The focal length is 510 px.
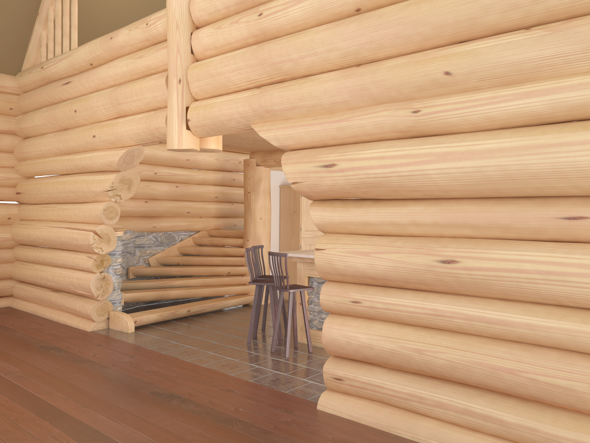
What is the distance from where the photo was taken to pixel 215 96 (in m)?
6.08

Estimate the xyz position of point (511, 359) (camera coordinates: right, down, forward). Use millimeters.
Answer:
(1562, 989, 3679)

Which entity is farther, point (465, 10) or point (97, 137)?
point (97, 137)

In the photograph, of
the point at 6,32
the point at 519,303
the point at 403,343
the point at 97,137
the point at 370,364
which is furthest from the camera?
the point at 6,32

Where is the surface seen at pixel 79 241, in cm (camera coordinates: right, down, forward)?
(-334, 31, 792)

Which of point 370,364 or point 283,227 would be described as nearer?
point 370,364

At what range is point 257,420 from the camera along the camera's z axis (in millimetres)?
4486

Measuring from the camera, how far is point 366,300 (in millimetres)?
4505

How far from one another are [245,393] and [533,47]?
3.99 metres

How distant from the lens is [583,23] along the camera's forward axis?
341 centimetres

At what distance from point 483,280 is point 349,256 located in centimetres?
121

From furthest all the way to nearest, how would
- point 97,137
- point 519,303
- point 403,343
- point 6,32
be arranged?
1. point 6,32
2. point 97,137
3. point 403,343
4. point 519,303

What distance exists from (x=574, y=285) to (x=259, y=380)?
338cm

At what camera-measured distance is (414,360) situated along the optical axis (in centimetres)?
416

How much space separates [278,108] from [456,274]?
247 cm

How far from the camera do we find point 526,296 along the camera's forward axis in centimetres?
365

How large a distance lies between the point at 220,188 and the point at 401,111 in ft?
24.1

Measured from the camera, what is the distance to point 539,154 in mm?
3506

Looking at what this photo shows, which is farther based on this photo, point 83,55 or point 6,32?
point 6,32

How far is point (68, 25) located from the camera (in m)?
8.79

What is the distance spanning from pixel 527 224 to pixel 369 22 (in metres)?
2.18

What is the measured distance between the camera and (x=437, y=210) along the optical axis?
4.17 metres

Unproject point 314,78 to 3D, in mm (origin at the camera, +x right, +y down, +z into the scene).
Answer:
(192, -1386, 4947)
